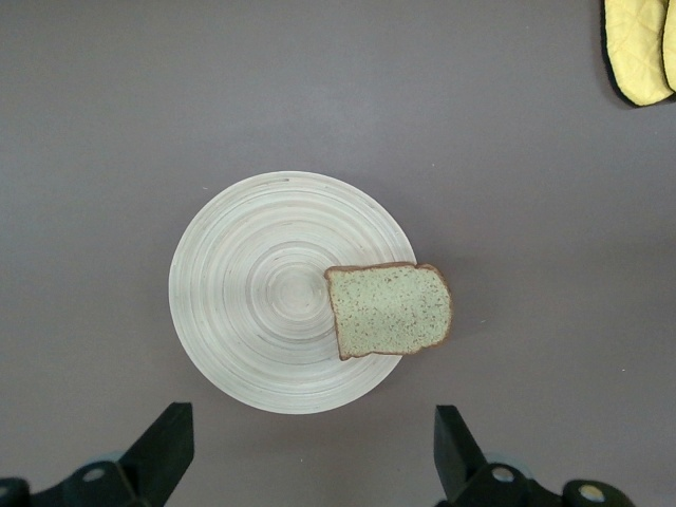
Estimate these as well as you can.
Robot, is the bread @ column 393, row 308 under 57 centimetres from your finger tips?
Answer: Yes.
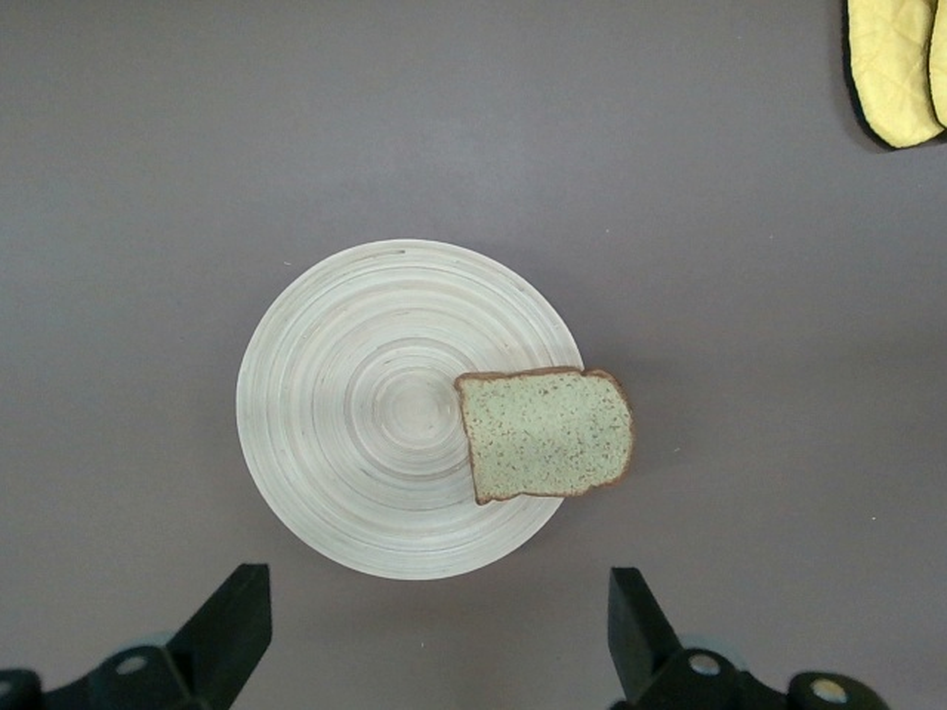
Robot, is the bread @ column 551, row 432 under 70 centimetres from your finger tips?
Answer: Yes.
